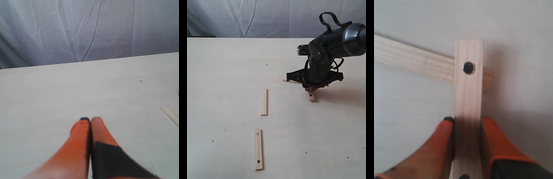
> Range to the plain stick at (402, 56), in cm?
13.0
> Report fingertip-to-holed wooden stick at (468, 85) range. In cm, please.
3.3
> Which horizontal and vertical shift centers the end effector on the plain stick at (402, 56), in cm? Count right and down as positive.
(-4.6, -4.3)
